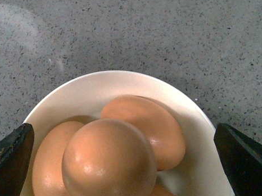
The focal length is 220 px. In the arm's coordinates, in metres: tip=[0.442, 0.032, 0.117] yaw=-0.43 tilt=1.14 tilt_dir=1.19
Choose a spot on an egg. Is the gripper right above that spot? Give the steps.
Egg: at (109, 166)
Going straight down, the gripper lands at: (118, 129)
Gap right in the image ≈ -0.004 m
Gap up in the image ≈ -0.018 m
Image right, in the arm's axes = (cos(yaw), sin(yaw)) = (cos(-0.43), sin(-0.43)) = (0.909, -0.417)
Image up, in the arm's axes = (-sin(yaw), cos(yaw)) = (0.417, 0.909)
Move = gap right · image right + gap up · image up = -0.004 · (0.909, -0.417) + (-0.018) · (0.417, 0.909) = (-0.011, -0.015) m
New position = tip + move = (0.442, 0.032) + (-0.011, -0.015) = (0.431, 0.017) m
Distance to move = √((-0.011)² + (-0.015)²) = 0.019 m
Lined up (within 0.02 m)? 0.019 < 0.02, so yes
